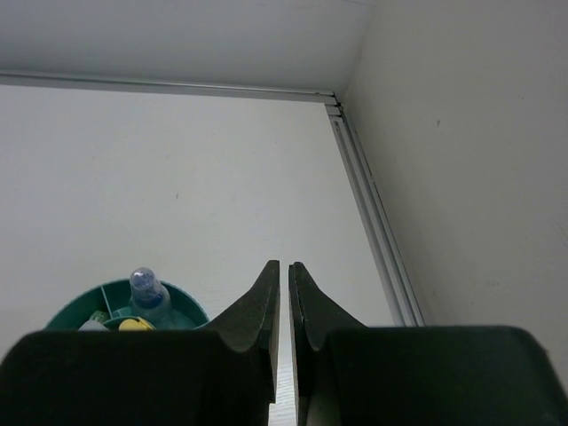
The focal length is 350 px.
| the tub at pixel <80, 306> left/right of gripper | Left. |
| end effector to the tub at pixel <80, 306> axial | 6.5 cm. |
